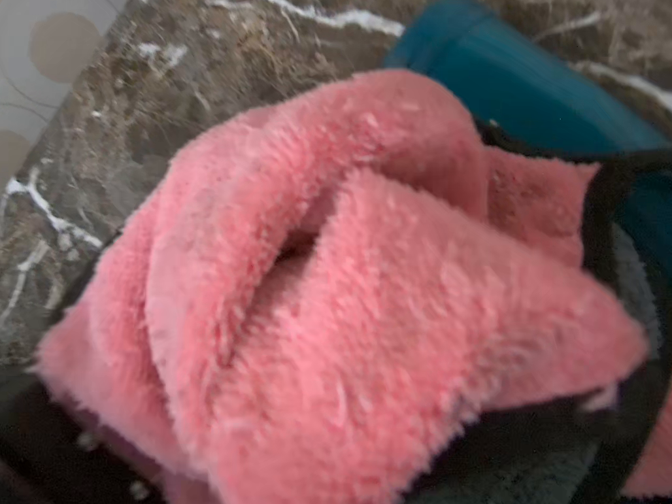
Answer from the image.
1. The point at (298,49) is how far from the camera? A rough figure will do.
23 cm.
2. What distance separates the point at (140,165) from the camera? A rough figure will do.
26 cm.
3. How do the point at (6,266) and the point at (629,17) compare, which is closer to the camera?
The point at (629,17).
4. Can you estimate how far the point at (399,433) is from the point at (629,17)? A rough figure will do.
18 cm.
5. From where this photo was taken, how far away is the point at (10,125)? A rough figure will do.
34 cm.
6. Estimate how far from the lens the point at (340,416) is. A rough figure will do.
7 cm.
7. If I'm looking through this camera, how far away is the point at (399,433)? A rough figure will do.
7 cm.
